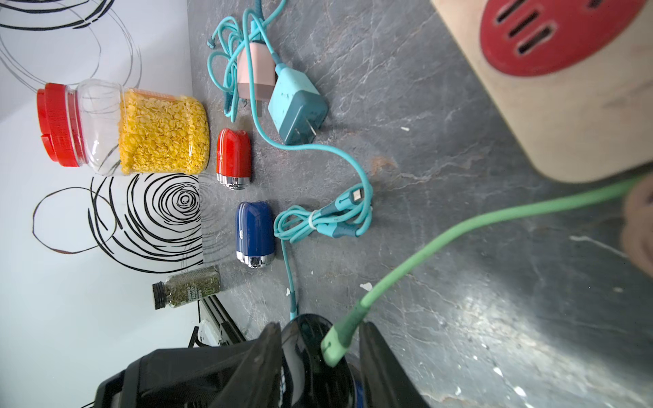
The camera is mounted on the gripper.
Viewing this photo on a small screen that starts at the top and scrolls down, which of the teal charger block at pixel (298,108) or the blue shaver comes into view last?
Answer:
The blue shaver.
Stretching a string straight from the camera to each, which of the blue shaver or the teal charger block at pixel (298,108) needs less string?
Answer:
The teal charger block.
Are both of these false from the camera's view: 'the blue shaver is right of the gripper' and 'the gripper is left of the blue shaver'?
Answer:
Yes.
